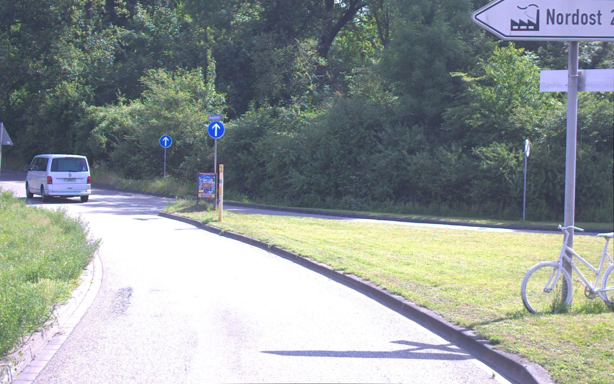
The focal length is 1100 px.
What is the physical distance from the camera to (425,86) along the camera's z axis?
160 ft

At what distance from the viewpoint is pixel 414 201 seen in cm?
4520

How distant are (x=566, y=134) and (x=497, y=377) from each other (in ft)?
109

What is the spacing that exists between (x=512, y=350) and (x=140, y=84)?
58.9 meters

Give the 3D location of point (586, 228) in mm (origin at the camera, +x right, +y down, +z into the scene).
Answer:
(9886, 1392, 38415)

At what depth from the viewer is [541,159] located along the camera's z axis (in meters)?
40.7

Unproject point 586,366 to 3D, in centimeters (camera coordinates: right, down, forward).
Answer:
(233, 147, 909)

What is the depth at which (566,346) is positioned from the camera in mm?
10250

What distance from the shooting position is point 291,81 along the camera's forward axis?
204 feet

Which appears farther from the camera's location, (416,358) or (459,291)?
(459,291)

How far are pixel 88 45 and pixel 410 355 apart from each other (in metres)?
64.0

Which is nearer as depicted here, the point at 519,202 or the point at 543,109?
the point at 519,202

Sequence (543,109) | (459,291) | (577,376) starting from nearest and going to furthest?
(577,376), (459,291), (543,109)

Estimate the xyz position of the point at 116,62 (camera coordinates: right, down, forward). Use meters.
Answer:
(-11.81, -7.78, 68.62)

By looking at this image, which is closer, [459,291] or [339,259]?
[459,291]

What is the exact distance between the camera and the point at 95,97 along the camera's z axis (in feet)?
211

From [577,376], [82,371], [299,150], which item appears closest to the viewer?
[577,376]

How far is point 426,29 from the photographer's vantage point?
46.3m

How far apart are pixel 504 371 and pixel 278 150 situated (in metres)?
39.0

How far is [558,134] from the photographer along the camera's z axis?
41264 mm

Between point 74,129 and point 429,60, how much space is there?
2600 centimetres

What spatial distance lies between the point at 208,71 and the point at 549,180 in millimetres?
21852

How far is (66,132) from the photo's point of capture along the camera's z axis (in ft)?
227
